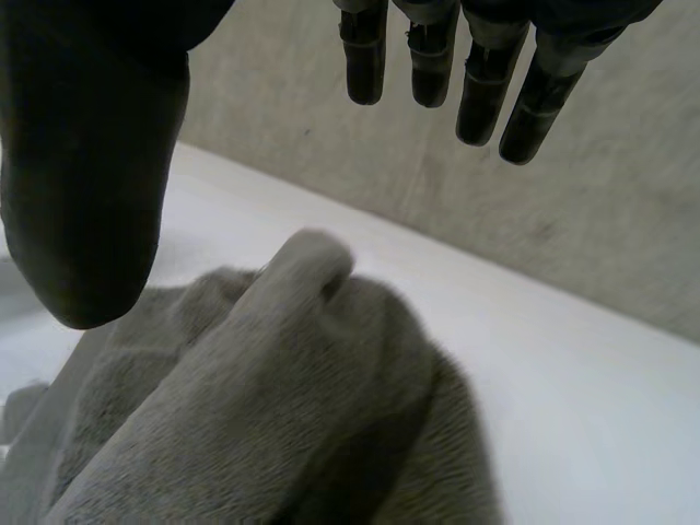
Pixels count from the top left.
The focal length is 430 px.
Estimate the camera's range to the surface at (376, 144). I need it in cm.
69.9 cm
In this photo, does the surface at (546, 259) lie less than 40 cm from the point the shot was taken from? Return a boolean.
false
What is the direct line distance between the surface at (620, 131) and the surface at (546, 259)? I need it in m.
0.188 m
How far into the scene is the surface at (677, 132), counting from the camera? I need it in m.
0.508 m
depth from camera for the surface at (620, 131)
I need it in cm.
53.4 cm
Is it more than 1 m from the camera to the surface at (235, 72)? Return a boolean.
false
